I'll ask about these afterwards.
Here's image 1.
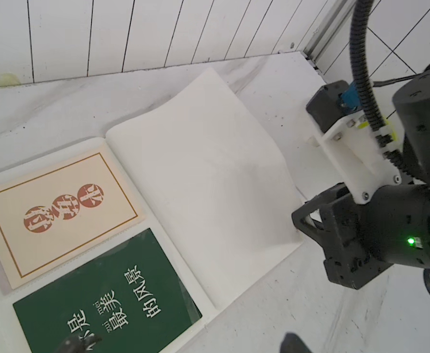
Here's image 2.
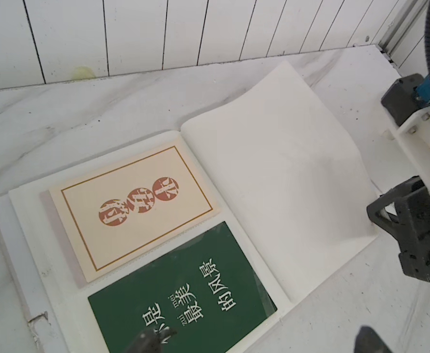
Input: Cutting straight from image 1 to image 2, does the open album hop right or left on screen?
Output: right
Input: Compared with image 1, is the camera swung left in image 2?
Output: yes
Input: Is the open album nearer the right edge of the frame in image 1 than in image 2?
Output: no
